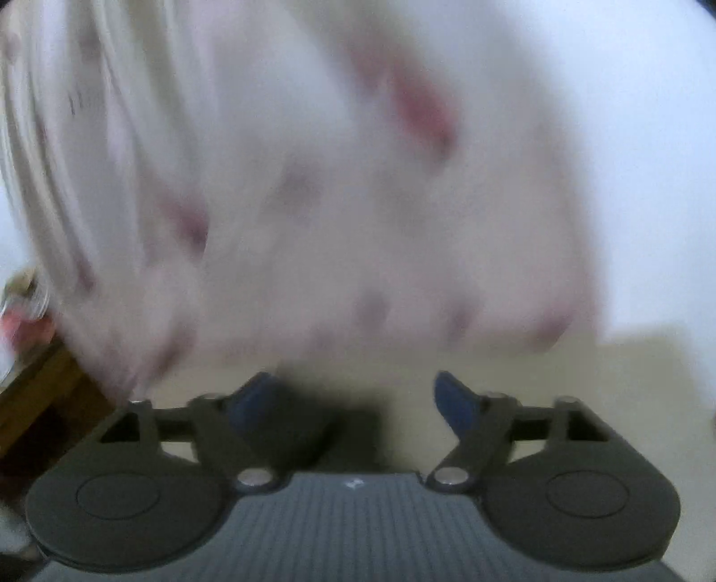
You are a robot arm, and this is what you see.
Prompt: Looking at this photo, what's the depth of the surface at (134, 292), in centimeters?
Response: 72.1 cm

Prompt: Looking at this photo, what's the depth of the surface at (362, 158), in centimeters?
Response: 42.3 cm

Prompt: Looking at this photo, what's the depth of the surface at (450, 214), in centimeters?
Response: 39.0 cm

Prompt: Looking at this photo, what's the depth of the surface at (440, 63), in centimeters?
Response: 31.1 cm

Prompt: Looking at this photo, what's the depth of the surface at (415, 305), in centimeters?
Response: 53.6 cm

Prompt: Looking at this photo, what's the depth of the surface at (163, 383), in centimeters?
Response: 79.0 cm

